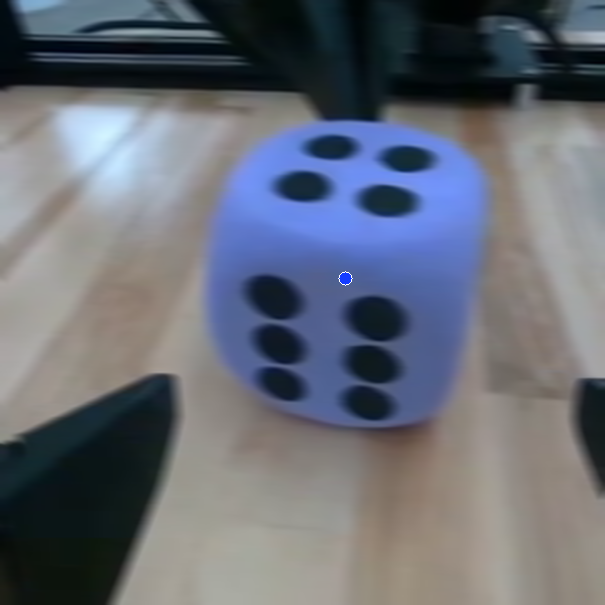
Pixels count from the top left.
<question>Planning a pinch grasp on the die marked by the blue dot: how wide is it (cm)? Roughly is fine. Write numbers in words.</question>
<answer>Eight centimetres.</answer>
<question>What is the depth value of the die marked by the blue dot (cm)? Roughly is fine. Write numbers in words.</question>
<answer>Fourteen centimetres.</answer>
